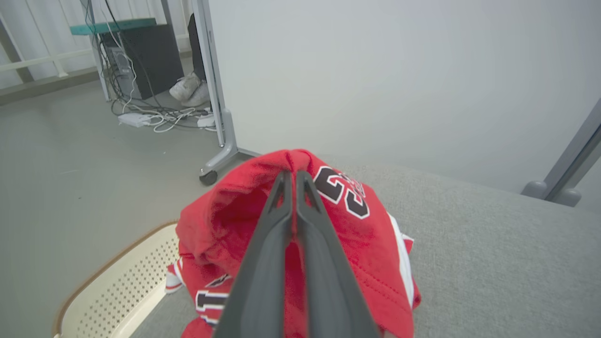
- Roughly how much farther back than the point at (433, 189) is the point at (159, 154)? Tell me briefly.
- 28.6 inches more distance.
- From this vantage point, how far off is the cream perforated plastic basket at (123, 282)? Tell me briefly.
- Close to 19.4 inches.
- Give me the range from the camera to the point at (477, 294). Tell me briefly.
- About 7.7 inches.
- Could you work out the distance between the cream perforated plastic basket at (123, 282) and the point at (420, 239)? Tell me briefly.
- Looks like 23.8 inches.
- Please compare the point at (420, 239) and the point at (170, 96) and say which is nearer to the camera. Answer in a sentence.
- It looks like the point at (420, 239) is nearer.
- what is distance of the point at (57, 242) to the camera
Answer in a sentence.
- The camera is 26.8 inches from the point at (57, 242).
